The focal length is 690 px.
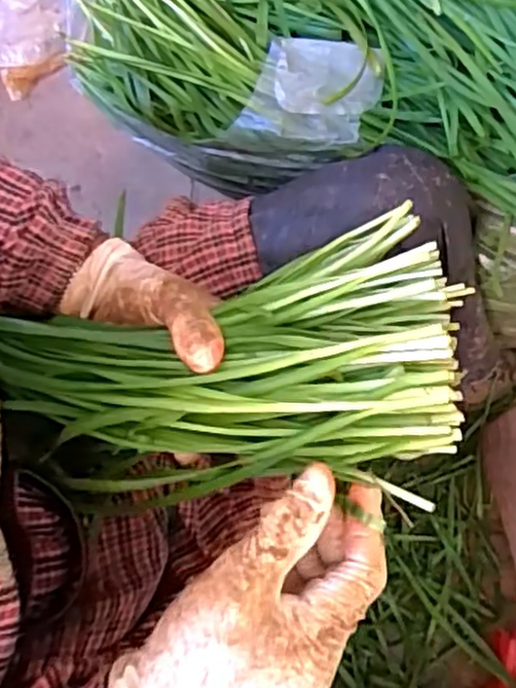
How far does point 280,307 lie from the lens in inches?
15.88

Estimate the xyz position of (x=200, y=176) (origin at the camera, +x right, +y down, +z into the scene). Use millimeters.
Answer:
(-51, -150, 606)

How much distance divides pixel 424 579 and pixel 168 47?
66.0 centimetres

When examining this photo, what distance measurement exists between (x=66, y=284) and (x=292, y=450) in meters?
0.19

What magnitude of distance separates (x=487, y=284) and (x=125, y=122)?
34.6cm

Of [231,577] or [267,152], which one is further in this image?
[267,152]

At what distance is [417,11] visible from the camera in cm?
49.1

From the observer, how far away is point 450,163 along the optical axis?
0.50 m

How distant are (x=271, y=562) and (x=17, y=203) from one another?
0.892 ft

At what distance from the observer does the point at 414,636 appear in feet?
2.79

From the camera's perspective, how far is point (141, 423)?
411 millimetres

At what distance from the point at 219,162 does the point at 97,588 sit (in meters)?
0.32

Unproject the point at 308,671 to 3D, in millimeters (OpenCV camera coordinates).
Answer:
(25, 142, 344)

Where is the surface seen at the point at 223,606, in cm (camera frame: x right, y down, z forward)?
(-1.3, 11.3, 34.1)

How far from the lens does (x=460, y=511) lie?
0.87 meters

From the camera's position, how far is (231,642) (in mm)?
341

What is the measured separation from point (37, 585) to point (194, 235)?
235 millimetres

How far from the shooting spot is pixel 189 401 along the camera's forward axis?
1.296 feet

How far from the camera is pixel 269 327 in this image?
1.330ft
